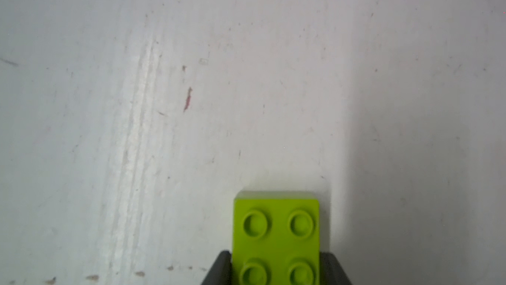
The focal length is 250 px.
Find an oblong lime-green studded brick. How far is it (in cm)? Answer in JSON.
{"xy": [275, 224], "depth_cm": 9.0}
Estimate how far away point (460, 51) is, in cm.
13.0
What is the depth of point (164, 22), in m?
0.116
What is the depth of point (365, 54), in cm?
12.4
